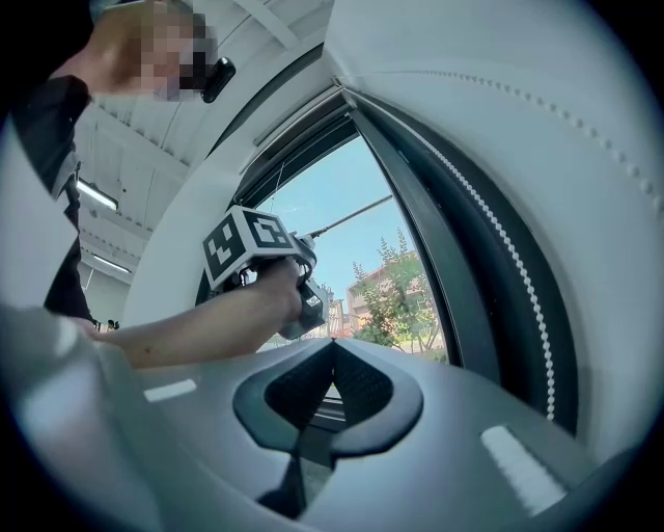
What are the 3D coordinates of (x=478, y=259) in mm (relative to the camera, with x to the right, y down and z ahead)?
(132, -3, 116)

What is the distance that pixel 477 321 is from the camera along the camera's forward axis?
100 mm

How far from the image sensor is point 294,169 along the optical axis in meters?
0.604

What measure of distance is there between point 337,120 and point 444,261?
587 mm

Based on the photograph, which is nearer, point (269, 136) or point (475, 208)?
point (475, 208)

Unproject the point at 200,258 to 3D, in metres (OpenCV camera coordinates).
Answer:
(-0.532, -0.015, 0.509)

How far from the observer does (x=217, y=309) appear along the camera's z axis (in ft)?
0.382

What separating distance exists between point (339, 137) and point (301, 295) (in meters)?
0.598

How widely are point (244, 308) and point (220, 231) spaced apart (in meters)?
0.082

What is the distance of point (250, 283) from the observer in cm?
15.2

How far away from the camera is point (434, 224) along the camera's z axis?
0.152m

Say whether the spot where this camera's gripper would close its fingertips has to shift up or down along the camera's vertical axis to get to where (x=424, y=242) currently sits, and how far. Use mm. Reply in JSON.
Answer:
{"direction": "up", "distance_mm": 74}

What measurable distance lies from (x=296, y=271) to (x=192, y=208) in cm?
69.2

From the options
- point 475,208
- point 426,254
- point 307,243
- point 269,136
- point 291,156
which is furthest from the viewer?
point 269,136

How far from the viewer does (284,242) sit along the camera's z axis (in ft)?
0.562

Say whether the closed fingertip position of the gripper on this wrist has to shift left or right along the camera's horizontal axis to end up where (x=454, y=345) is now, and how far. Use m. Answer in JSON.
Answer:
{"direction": "right", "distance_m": 0.123}

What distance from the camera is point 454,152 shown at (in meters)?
0.118

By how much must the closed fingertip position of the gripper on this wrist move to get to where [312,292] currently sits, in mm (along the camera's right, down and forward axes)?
(-23, -12, 99)

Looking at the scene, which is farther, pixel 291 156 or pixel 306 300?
pixel 291 156

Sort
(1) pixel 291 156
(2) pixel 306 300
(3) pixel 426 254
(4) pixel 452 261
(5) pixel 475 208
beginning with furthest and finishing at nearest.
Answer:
1. (1) pixel 291 156
2. (2) pixel 306 300
3. (3) pixel 426 254
4. (4) pixel 452 261
5. (5) pixel 475 208

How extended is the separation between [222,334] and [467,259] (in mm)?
227

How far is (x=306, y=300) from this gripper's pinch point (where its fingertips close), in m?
0.099

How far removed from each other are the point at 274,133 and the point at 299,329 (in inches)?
50.59

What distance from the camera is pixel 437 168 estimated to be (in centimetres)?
14.1

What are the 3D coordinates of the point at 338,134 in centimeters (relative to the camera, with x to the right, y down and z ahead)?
(1.2, -47.1, 48.8)

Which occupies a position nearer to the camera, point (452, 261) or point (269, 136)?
point (452, 261)

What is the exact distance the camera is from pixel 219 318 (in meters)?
0.111
